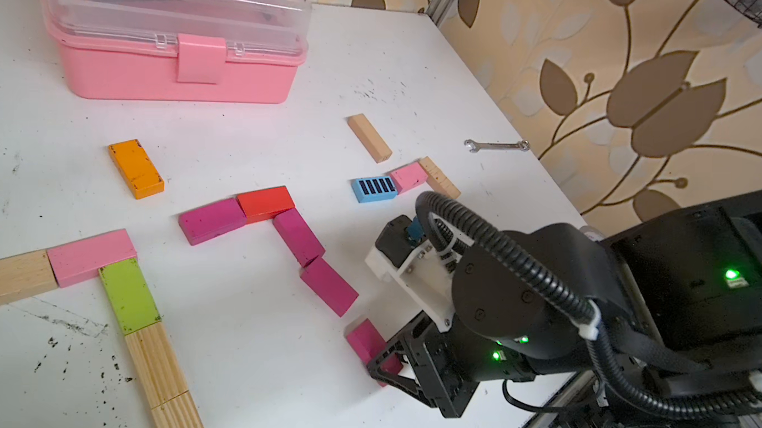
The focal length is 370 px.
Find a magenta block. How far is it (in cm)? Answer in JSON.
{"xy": [212, 220], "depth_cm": 37.1}
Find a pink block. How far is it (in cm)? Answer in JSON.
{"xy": [79, 258], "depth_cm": 30.6}
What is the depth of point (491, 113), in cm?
72.8
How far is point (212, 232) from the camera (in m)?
0.366
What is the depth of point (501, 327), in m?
0.187
